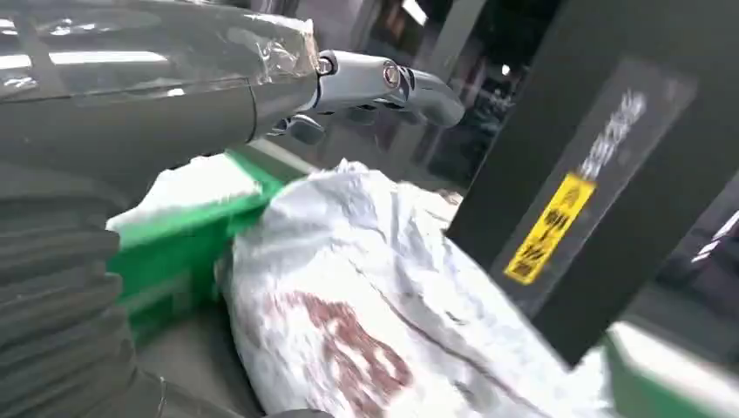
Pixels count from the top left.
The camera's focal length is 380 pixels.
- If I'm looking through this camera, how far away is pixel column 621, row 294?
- I'd estimate 248 millimetres.
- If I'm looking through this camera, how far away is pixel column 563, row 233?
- I'd estimate 256 millimetres.
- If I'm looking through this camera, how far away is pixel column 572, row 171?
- I'd estimate 251 millimetres.
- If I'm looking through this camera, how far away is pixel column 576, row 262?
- I'd estimate 255 millimetres.
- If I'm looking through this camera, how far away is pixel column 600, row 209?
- I'd estimate 246 millimetres.
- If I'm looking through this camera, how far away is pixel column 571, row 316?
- I'd estimate 260 millimetres.
